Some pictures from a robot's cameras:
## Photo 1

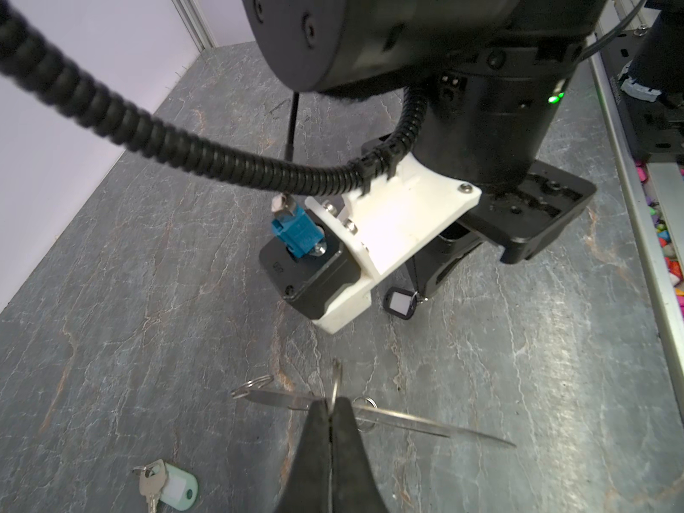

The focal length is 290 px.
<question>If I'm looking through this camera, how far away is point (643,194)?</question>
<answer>276 mm</answer>
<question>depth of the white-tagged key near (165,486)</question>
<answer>228 mm</answer>
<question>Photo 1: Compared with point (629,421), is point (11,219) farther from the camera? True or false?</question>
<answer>true</answer>
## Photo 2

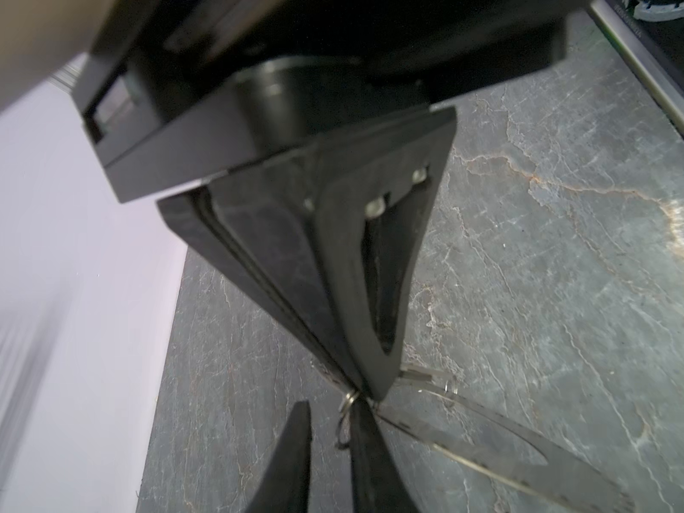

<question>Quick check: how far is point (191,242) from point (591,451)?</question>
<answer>259 mm</answer>
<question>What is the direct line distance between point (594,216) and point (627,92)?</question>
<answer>105 mm</answer>
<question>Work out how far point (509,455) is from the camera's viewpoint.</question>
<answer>213 mm</answer>
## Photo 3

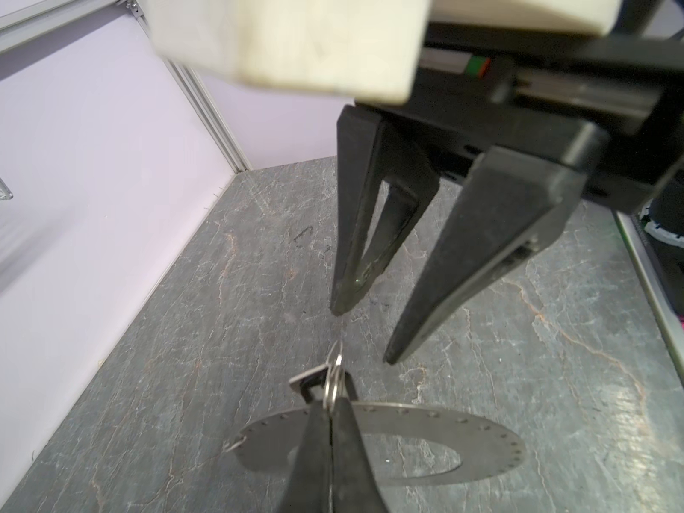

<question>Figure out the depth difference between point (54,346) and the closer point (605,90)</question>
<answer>359 mm</answer>
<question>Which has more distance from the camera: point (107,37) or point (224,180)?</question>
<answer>point (224,180)</answer>
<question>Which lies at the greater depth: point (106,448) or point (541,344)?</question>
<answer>point (106,448)</answer>
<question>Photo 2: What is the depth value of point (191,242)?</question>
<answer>64 mm</answer>
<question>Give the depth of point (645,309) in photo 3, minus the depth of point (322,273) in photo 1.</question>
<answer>172 mm</answer>
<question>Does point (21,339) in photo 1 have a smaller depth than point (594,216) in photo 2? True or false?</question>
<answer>false</answer>
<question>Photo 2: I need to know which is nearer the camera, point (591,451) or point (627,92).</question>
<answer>point (591,451)</answer>
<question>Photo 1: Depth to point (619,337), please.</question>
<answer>222 mm</answer>
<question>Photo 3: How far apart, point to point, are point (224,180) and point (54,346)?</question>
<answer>482 mm</answer>
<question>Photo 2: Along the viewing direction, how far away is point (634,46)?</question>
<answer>253 mm</answer>
